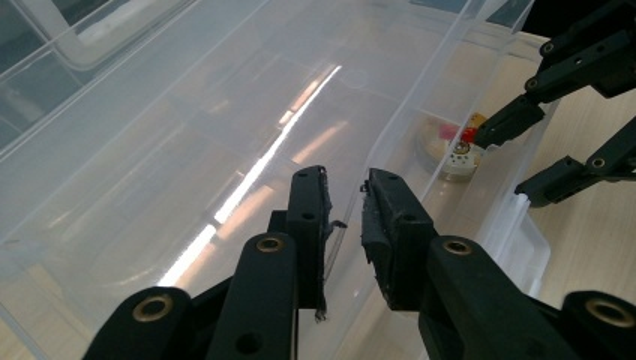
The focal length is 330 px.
[request] Work out whether pixel x=264, y=113 or pixel x=473, y=131 is the more distant one.
[reply] pixel x=264, y=113
[request] Which is nearer in depth, pixel x=68, y=309 or pixel x=380, y=206?
[reply] pixel x=380, y=206
[request] What is the distance between the camera and pixel x=215, y=303 in millimeters? Just the number.
[reply] 66
[request] Determine whether pixel x=309, y=186 is located at a distance greater than 60 mm from the camera. Write 1 for yes and 0 for no.
[reply] 1
[request] please estimate depth for pixel x=392, y=219
Give it in millimeters. Just the number.
[reply] 81
